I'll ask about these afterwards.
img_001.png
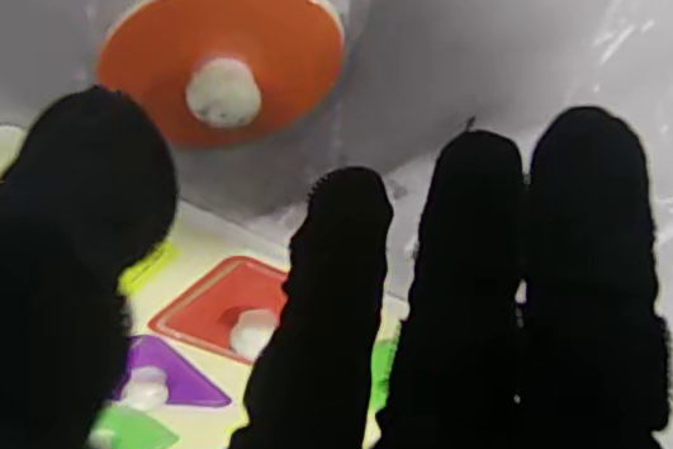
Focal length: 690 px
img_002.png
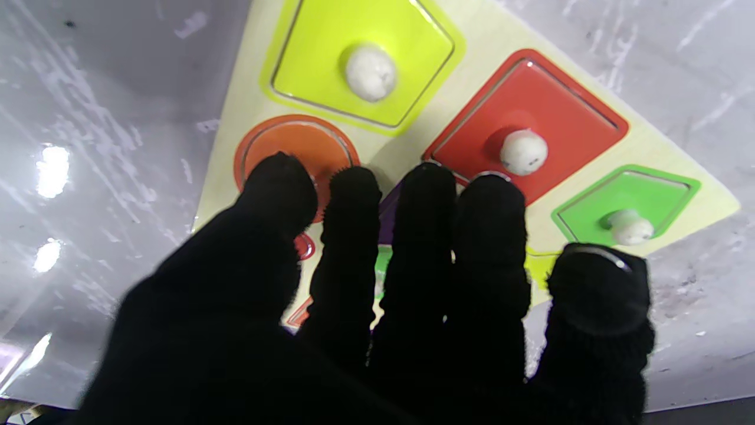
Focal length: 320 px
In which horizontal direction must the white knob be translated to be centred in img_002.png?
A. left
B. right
A.
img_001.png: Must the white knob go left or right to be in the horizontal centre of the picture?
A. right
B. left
A.
